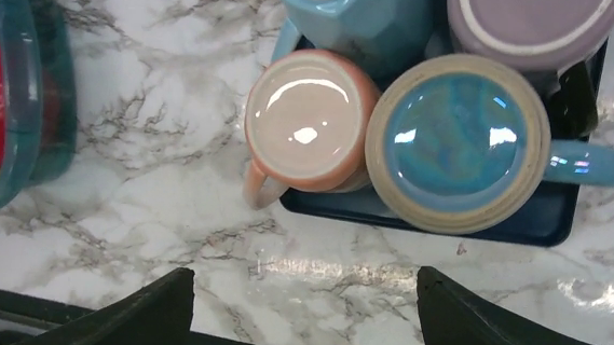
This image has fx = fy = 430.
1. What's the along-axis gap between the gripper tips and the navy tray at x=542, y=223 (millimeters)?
Estimated 103 millimeters.
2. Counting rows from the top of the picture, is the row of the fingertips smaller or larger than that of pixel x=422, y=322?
The row number is smaller for the fingertips.
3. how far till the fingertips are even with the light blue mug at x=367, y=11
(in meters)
Estimated 0.145 meters.
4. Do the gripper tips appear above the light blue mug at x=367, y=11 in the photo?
No.
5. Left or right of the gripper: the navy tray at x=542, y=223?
Right, as far as I can tell.
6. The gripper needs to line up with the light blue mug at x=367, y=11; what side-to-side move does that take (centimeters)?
That's 3.1 centimeters right.
